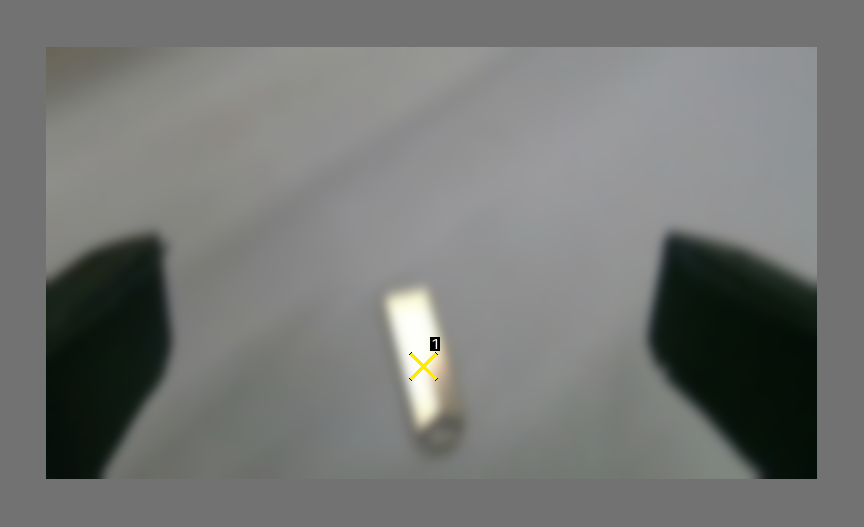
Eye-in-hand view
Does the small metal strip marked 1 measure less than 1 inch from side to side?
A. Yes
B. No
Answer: A
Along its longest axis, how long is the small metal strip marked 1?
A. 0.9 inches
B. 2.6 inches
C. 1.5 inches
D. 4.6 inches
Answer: C
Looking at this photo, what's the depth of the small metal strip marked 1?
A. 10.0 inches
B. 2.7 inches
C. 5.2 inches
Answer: C
